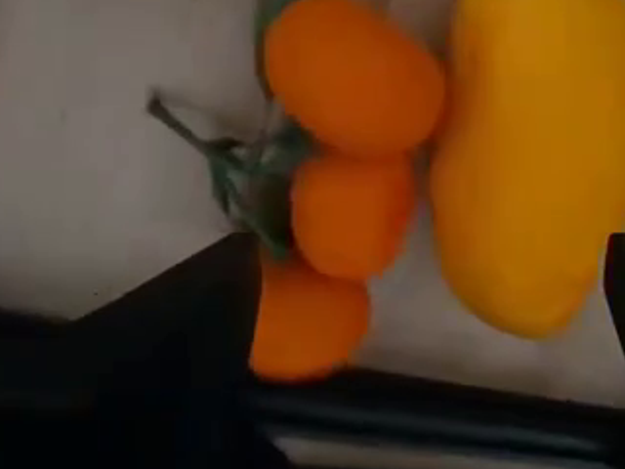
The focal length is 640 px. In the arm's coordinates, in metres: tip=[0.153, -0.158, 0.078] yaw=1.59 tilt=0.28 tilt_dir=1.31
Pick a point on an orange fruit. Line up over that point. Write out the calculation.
Orange fruit: at (354, 77)
Where the gripper would land: (368, 146)
Gap right in the picture ≈ -0.003 m
Gap up in the picture ≈ 0.017 m
Picture right, in the arm's axes = (cos(yaw), sin(yaw)) = (cos(1.59), sin(1.59)) = (-0.019, 1.000)
Picture up, in the arm's axes = (-sin(yaw), cos(yaw)) = (-1.000, -0.019)
Move = gap right * picture right + gap up * picture up = -0.003 * (-0.019, 1.000) + 0.017 * (-1.000, -0.019) = (-0.017, -0.003) m
Target = tip + move = (0.153, -0.158) + (-0.017, -0.003) = (0.136, -0.161) m
Length of the move = sqrt((-0.017)^2 + (-0.003)^2) = 0.017 m
Lined up already (within 0.02 m)? 0.017 < 0.02, so yes
